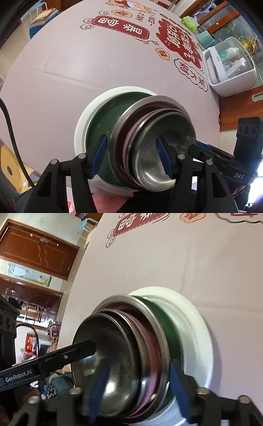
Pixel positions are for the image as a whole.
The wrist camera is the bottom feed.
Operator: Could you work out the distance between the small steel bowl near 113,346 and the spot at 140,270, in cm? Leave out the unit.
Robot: 18.8
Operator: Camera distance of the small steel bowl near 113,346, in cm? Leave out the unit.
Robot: 14.0
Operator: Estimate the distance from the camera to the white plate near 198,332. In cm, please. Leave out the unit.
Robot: 15.6
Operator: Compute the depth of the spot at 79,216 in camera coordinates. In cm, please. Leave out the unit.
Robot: 200.1
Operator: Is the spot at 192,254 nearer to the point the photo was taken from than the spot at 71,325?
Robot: yes
